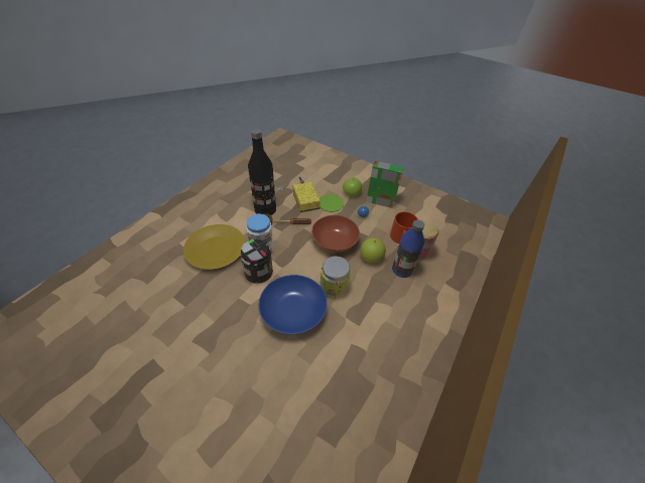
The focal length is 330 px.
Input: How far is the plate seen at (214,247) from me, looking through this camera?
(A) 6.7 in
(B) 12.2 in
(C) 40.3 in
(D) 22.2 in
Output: (C)
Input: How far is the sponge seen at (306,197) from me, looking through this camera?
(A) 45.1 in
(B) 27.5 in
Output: (A)
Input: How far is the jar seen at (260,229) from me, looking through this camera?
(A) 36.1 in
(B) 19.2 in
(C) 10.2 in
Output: (A)
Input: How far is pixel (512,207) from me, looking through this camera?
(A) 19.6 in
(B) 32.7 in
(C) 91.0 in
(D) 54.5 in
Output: (C)
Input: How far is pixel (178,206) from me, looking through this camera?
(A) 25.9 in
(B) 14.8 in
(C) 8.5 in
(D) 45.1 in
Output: (D)
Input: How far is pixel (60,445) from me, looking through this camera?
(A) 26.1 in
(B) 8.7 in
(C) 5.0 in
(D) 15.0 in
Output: (A)
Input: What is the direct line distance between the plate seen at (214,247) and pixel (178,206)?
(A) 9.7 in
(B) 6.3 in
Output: (A)
